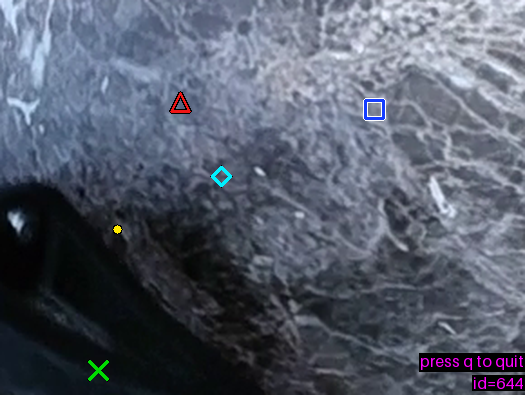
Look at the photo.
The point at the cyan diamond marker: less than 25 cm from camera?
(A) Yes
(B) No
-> (A)
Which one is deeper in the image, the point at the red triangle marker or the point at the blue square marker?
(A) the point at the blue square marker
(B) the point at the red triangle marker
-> (B)
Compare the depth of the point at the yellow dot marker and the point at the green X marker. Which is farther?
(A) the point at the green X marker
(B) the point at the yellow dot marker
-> (B)
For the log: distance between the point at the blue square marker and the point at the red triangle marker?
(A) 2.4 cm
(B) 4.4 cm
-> (B)
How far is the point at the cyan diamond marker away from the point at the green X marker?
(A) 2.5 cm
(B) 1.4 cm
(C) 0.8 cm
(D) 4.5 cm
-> (D)
